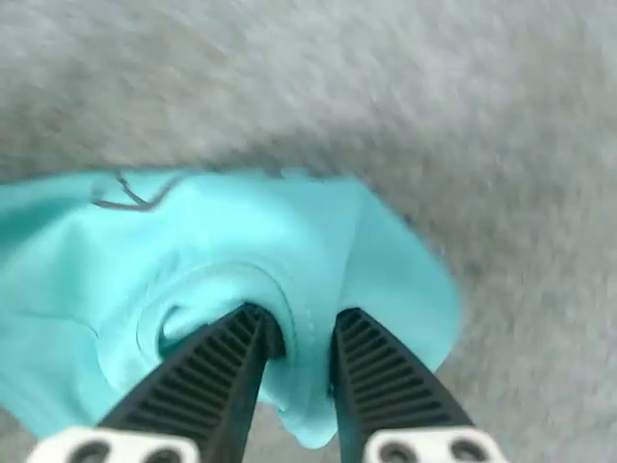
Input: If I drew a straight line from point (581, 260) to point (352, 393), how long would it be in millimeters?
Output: 239 millimetres
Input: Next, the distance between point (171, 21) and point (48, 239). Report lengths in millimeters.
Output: 129 millimetres
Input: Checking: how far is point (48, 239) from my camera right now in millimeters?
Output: 208 millimetres
